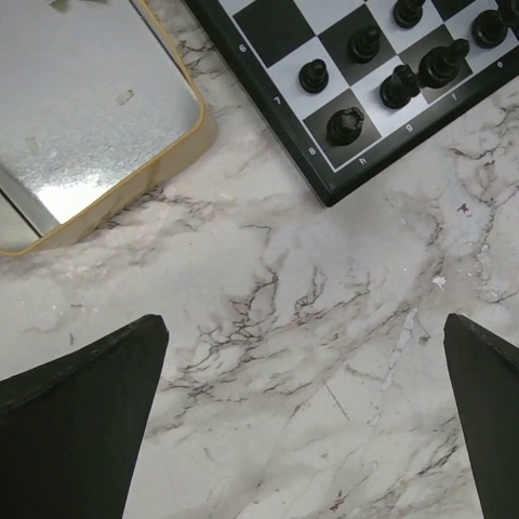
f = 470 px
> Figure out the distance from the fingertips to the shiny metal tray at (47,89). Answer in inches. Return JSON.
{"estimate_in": 8.0}
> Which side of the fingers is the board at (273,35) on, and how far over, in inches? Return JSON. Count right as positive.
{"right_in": -0.8}
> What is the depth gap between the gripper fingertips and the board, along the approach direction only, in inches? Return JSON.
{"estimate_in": 6.6}
